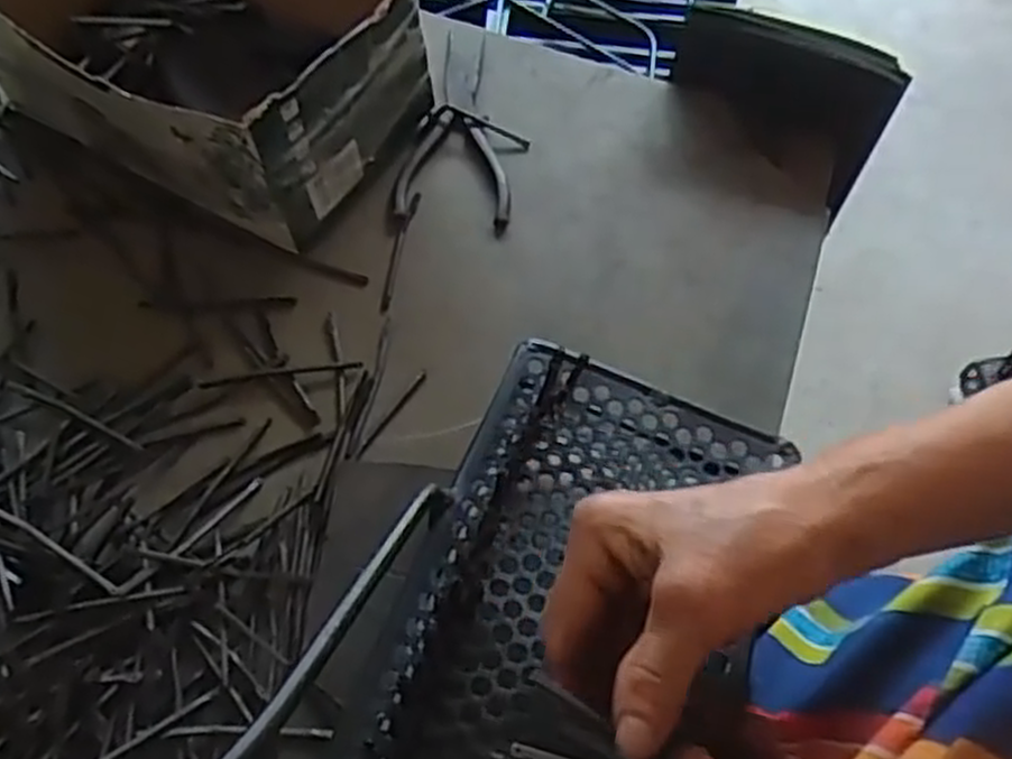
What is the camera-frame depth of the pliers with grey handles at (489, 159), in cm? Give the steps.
Edge pixels: (437, 107), (407, 223)
True size parallel to the image plane ~ 8.3 cm
Size in the image = sqrt((437 - 407)**2 + (223 - 107)**2) = 120 px
Focal length ~ 900 px
Distance from the camera = focal length * true size / size in the image = 900 * 8.3 / 120 = 62.3 cm
